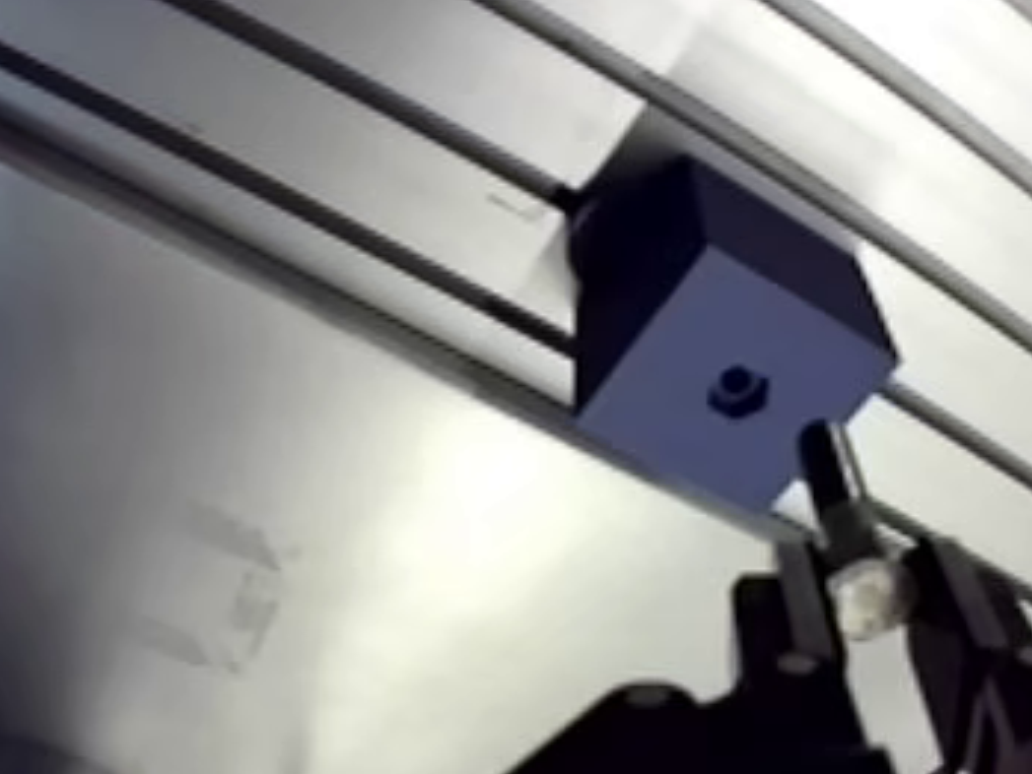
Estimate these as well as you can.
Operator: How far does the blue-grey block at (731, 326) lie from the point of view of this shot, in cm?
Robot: Roughly 33.7 cm from the viewpoint.
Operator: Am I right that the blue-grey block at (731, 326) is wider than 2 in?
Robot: Yes
